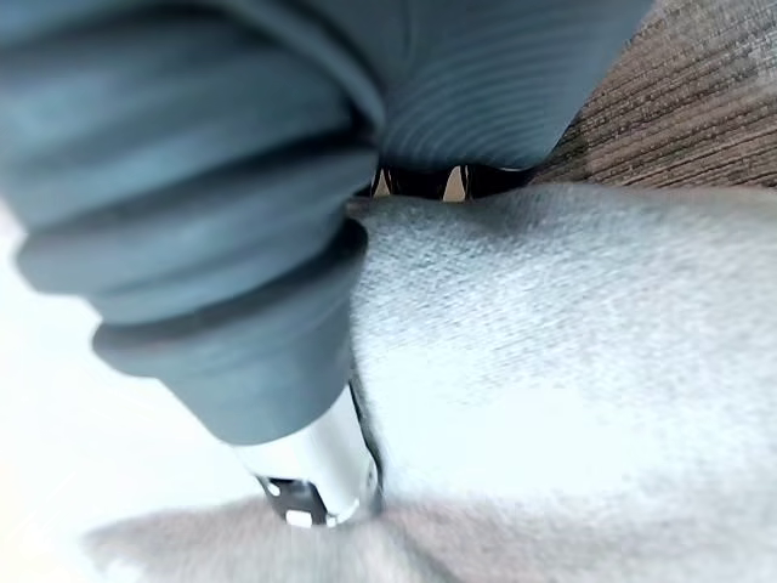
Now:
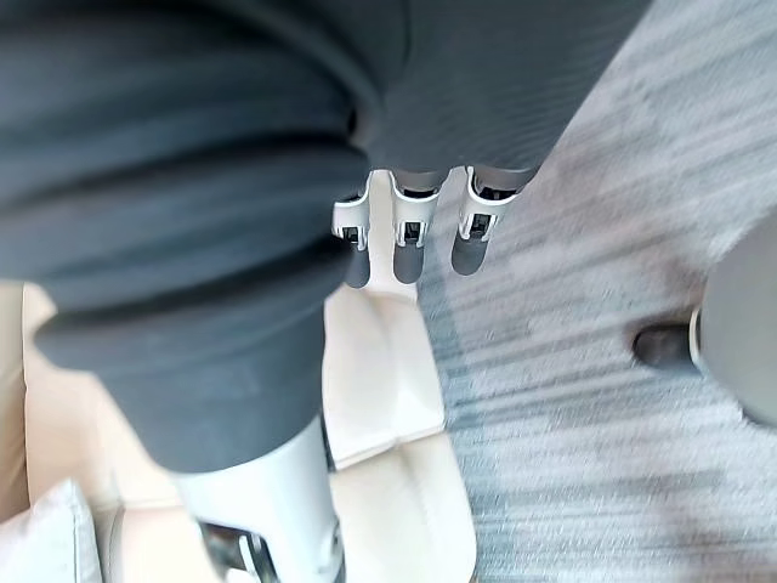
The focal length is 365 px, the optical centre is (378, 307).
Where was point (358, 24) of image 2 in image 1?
on the gripper
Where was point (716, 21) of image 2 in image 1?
out of view
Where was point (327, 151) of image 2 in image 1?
on the gripper
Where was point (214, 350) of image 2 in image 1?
moved
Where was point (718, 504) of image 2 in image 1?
out of view
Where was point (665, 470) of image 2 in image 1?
out of view
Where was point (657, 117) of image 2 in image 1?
out of view
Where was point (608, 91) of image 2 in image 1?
out of view
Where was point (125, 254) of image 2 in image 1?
moved
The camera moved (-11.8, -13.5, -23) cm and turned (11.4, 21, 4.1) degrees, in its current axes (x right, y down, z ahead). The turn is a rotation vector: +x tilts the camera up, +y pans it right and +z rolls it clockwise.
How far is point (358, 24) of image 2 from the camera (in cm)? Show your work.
In image 1: it moves with the camera, so can't triangulate
Depth by eye ≈ 4.9 cm
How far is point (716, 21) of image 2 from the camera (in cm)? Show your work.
In image 1: out of view, so can't triangulate
Depth by eye ≈ 46.5 cm
